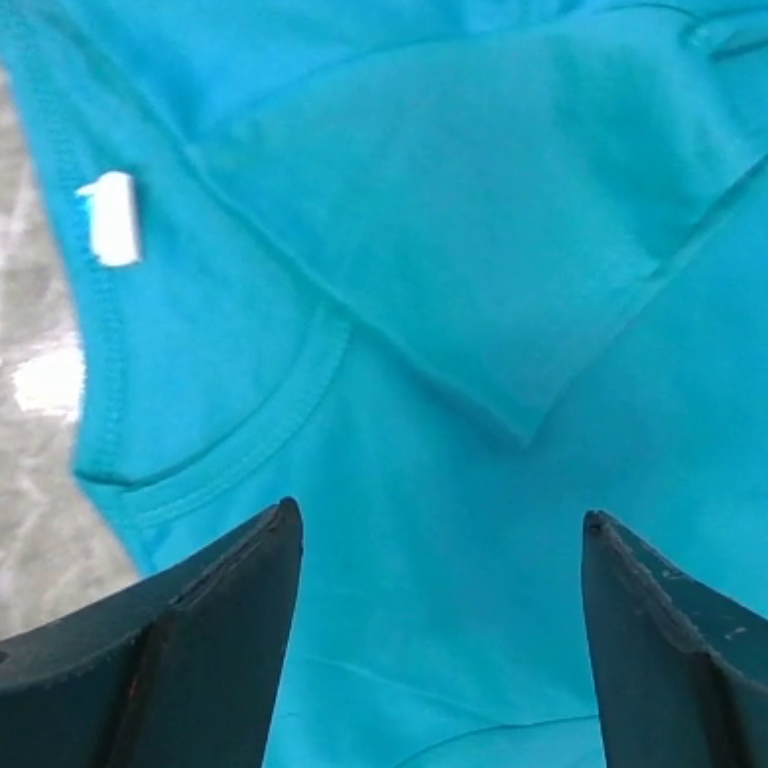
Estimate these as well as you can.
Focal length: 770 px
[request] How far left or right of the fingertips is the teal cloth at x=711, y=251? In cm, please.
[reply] right by 9.0 cm
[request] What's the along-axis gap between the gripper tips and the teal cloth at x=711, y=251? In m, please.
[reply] 0.143 m
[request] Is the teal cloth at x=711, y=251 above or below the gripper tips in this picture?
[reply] above
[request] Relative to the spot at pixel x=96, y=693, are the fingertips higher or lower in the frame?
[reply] higher
